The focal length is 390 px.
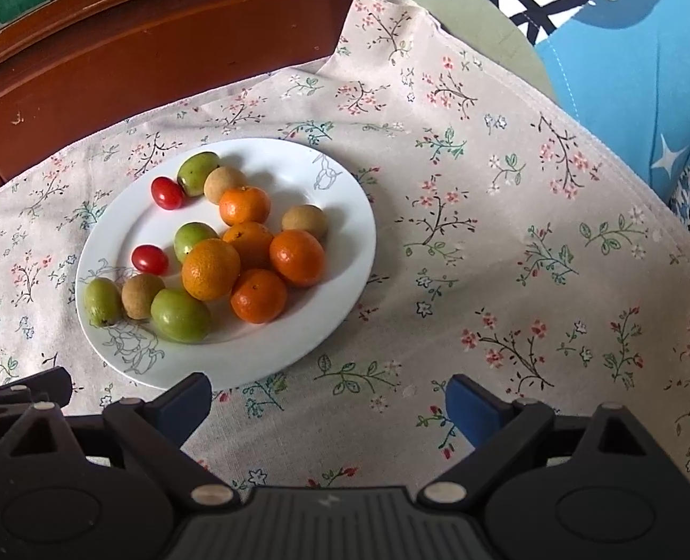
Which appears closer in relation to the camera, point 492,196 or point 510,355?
point 510,355

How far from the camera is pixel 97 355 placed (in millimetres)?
213

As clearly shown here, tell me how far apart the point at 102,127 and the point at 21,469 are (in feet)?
1.282

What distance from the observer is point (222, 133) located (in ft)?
1.028

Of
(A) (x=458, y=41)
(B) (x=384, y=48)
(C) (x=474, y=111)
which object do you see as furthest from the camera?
(B) (x=384, y=48)

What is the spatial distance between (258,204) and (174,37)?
8.33 inches

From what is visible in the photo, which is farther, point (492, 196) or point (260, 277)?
point (492, 196)

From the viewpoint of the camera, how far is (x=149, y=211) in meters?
0.269

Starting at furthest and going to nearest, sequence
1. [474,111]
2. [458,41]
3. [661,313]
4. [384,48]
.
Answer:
1. [384,48]
2. [474,111]
3. [458,41]
4. [661,313]

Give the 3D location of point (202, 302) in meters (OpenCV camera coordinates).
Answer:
(-0.078, 0.012, 0.207)

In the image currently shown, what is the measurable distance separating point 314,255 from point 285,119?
183 mm

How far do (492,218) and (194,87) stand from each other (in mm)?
306

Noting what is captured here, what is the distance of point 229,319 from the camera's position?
0.714 ft

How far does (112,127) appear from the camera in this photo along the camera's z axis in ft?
1.086

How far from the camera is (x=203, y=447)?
0.182 meters

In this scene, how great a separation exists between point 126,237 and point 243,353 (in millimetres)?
136

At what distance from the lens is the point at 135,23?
262 millimetres

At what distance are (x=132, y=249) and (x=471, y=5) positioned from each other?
0.303 m

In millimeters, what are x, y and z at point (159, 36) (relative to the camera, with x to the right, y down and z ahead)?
(-167, -225, 284)

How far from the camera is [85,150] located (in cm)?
31.9

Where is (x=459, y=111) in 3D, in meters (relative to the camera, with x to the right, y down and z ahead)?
(0.092, -0.133, 0.285)

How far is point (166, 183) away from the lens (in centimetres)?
26.2

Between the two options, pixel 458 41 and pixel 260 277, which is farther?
pixel 458 41
